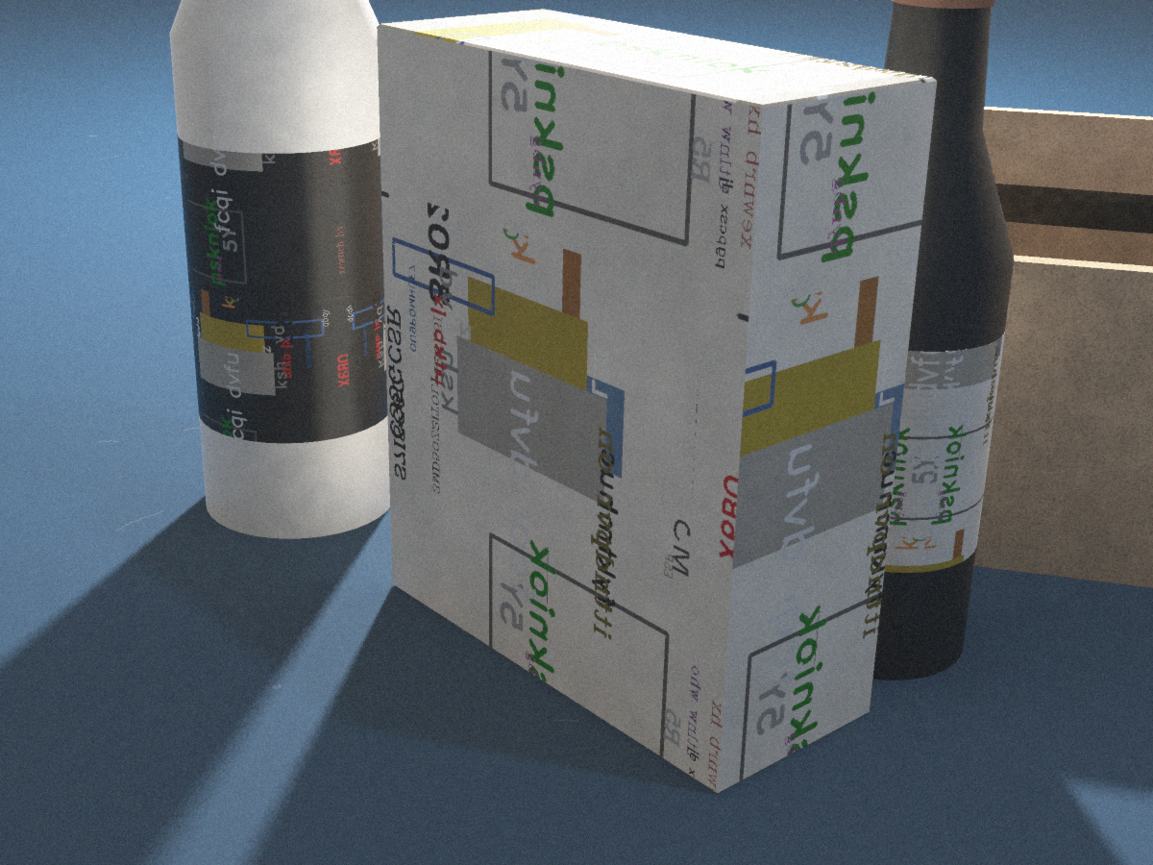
How far back from the lens is the box @ (650, 364)? Measure in millimeters.
Answer:
approx. 432 millimeters
Compute the norm of the vector from the spot at (396, 564) to the spot at (757, 624). Measure in millimeters.
Answer:
approx. 169 millimeters
What depth would a depth sensor at the camera report for the spot at (26, 64)? Measure in millimeters.
Answer:
approx. 1580 millimeters
Tell me how far into the scene the spot at (415, 178) sits, measured from the camera. Measure in millimeters.
Answer:
approx. 497 millimeters
Verify: the spot at (913, 457) has smaller depth from the camera than the spot at (396, 564).
Answer:
yep
Say which is nearer to the lens: the spot at (27, 228) or the spot at (757, 624).
Answer:
the spot at (757, 624)
How far is it from the box @ (650, 364) over to the spot at (598, 353)? Measure in millimeters.
Answer:
approx. 22 millimeters
How far is the spot at (598, 353) from where the picture was taken? Measure in millimeters.
Answer:
approx. 448 millimeters
